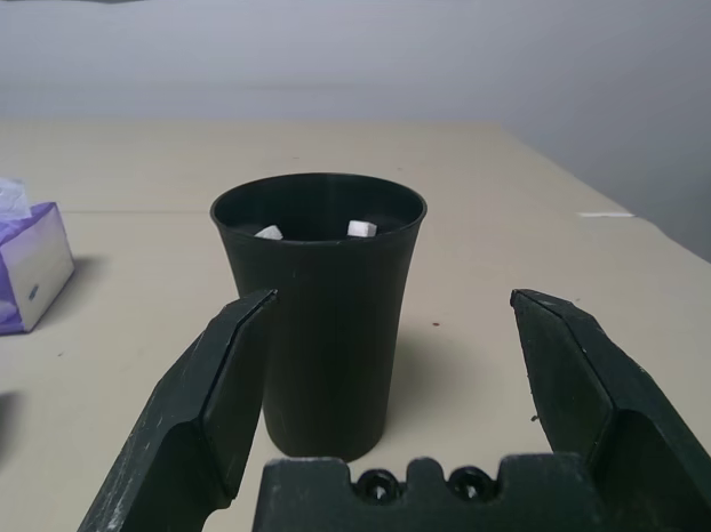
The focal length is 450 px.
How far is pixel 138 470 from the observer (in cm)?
6.6

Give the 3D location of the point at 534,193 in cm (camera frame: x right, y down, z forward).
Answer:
(24.5, -9.9, 61.7)

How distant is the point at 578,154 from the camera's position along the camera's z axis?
1.246 m

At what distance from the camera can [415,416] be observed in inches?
9.65

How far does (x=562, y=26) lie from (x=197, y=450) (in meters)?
1.279

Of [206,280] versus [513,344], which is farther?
[206,280]

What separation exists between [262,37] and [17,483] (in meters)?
1.074

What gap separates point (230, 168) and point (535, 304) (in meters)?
0.656

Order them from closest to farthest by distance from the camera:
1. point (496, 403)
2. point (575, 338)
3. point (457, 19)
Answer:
point (575, 338) → point (496, 403) → point (457, 19)

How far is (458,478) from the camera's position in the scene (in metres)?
0.065

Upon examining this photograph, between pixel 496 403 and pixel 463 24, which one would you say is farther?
pixel 463 24

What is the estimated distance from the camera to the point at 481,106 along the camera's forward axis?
3.756ft

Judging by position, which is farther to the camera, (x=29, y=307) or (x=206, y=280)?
(x=206, y=280)

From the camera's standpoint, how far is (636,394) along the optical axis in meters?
0.078

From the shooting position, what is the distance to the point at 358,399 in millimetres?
201

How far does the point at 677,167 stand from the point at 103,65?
1.633 metres

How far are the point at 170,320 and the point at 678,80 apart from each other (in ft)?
4.621

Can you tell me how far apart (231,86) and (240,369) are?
115.0 cm

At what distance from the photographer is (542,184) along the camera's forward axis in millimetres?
656

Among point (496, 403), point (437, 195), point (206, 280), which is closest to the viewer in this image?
point (496, 403)

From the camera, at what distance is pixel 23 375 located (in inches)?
10.36

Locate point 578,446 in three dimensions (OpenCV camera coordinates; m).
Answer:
(0.043, 0.035, 0.086)

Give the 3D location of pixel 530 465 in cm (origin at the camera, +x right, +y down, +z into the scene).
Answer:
(2.5, 2.8, 6.3)
